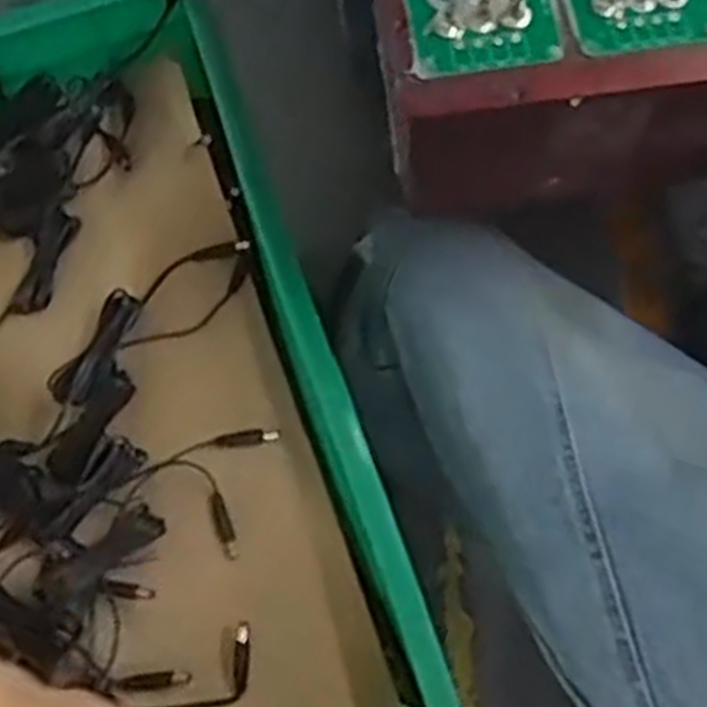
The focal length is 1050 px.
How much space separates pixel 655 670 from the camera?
559 millimetres

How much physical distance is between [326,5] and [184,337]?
870 mm

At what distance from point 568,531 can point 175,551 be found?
22.9 cm

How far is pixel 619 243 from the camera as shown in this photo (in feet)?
3.748

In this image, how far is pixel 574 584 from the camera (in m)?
0.586

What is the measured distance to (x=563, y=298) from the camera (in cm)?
65.5

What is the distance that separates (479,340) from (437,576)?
536 mm

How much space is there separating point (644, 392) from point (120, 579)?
325 millimetres

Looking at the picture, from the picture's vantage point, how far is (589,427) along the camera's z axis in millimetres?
606

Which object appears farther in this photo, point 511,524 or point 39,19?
point 39,19

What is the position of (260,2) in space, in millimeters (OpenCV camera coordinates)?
(-130, -496, 1431)

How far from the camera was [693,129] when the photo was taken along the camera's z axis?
1.612 ft

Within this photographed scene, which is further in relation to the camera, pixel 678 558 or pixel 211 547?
pixel 211 547

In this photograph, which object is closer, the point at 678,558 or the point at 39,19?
the point at 678,558

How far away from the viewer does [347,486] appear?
627 mm

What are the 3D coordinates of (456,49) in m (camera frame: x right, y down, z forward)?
(0.046, -0.137, 0.455)

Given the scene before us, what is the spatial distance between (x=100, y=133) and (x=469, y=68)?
36.6 centimetres

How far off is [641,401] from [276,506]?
22.8 cm

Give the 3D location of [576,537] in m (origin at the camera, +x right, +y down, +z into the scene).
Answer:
(0.122, 0.098, 0.583)

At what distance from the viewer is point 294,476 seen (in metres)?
0.660

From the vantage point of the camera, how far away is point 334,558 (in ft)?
2.154
